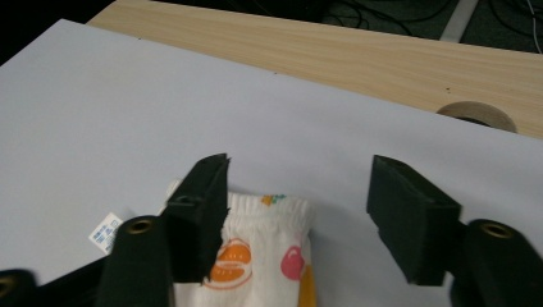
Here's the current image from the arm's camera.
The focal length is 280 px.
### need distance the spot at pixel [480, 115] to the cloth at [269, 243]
Around 18.0 cm

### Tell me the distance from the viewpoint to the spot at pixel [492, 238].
Around 6.3 cm

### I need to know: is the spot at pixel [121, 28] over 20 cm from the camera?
Yep

